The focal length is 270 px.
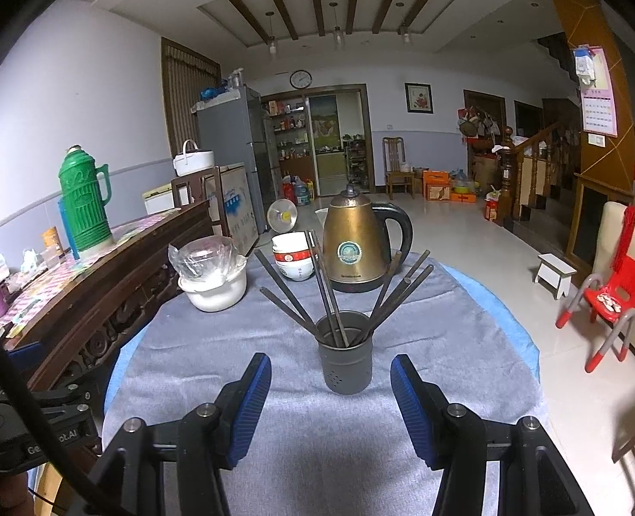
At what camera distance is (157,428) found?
6.6 centimetres

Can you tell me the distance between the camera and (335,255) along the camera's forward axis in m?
0.587

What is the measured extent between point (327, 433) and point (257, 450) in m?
0.098

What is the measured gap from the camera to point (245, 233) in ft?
8.212

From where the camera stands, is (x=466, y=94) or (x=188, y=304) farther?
(x=466, y=94)

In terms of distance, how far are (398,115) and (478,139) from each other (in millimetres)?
1615

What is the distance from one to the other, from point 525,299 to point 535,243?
1.102m

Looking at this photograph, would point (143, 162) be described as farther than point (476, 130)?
No

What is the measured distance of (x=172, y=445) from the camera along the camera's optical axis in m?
0.061

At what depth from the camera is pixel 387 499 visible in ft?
0.636

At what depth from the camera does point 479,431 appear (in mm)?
58

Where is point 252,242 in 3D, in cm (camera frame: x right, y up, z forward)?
(-67.3, 17.2, 272.4)

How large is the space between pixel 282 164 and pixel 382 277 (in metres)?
4.277

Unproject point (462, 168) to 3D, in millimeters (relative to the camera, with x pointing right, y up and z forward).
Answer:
(2672, 1755, 4250)

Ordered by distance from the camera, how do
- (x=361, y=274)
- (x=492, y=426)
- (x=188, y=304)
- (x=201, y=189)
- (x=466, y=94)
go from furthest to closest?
1. (x=466, y=94)
2. (x=201, y=189)
3. (x=188, y=304)
4. (x=361, y=274)
5. (x=492, y=426)

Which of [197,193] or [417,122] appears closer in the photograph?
[197,193]

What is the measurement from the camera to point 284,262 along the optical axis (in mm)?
644

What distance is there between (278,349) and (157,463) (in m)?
0.416

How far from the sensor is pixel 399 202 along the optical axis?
152.61 inches

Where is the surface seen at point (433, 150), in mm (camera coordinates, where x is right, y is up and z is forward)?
(2041, 1995, 4191)

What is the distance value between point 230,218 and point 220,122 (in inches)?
52.18

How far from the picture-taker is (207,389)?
377 millimetres

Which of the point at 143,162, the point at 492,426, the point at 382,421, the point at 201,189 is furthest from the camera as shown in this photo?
the point at 143,162
